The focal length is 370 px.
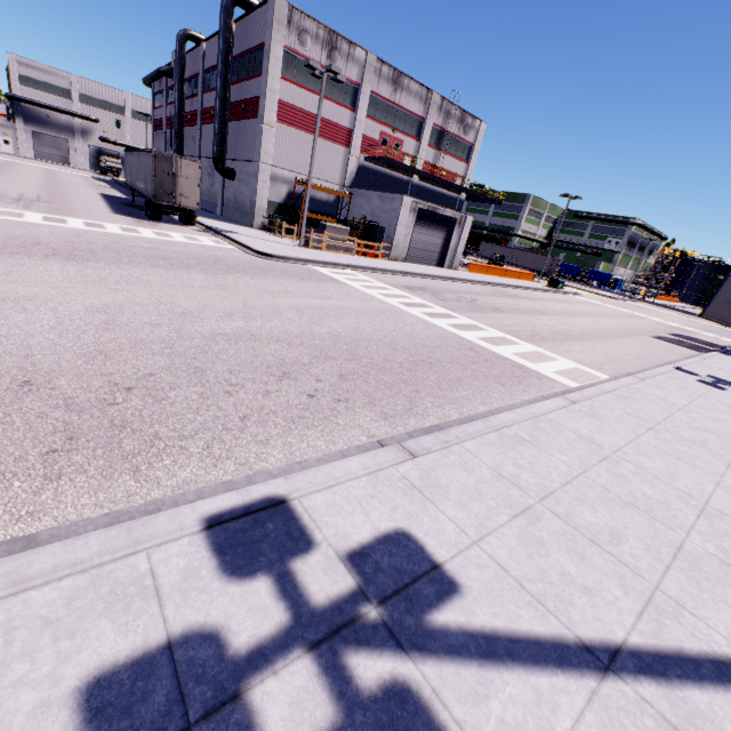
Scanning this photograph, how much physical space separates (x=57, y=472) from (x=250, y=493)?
6.45 ft

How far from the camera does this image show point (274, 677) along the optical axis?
2.24 metres

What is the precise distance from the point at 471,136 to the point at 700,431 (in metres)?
41.4

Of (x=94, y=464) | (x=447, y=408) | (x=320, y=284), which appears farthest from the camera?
(x=320, y=284)

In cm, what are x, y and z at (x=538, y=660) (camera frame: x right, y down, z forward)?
(127, 216, 267)

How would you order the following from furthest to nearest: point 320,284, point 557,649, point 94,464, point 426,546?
point 320,284 → point 94,464 → point 426,546 → point 557,649

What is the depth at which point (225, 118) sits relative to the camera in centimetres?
2991

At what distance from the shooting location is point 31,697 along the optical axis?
6.34ft

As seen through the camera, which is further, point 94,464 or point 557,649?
point 94,464

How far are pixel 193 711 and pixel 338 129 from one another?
36.0 m

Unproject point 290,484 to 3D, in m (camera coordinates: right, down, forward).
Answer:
(-0.77, 1.23, 3.76)

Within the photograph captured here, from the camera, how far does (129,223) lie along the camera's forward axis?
19.9 meters

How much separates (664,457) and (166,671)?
7618 millimetres

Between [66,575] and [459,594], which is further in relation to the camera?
[459,594]

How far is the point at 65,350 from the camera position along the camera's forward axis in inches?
232

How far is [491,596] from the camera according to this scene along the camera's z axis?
121 inches

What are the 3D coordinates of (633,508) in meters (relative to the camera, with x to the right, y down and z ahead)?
(3.46, 1.85, 4.71)

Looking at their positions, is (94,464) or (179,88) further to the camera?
(179,88)

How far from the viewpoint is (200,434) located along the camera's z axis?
465cm

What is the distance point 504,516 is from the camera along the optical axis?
4.04 m

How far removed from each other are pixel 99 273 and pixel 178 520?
992cm

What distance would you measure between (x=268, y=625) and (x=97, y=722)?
3.12 ft

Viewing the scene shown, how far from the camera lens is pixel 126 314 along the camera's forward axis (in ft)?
25.6
